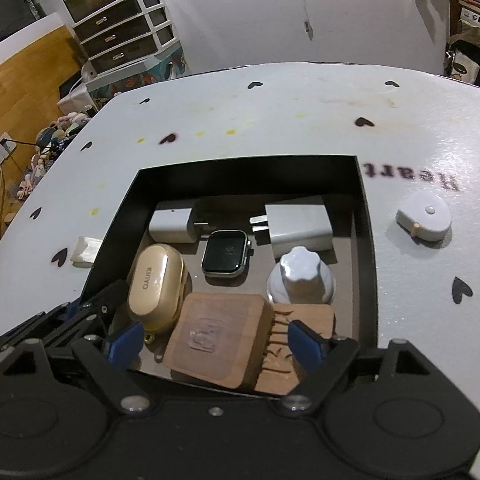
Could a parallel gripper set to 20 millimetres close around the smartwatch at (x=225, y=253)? No.
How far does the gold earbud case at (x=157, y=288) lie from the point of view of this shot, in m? 0.21 metres from the camera.
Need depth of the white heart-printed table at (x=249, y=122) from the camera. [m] Roughly 0.37 metres from the viewpoint.
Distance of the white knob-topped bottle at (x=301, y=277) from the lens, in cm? Estimated at 18 centimetres.
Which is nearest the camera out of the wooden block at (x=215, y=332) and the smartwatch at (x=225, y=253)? Pretty sure it's the wooden block.
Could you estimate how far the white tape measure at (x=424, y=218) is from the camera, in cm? 20 centimetres, roughly.
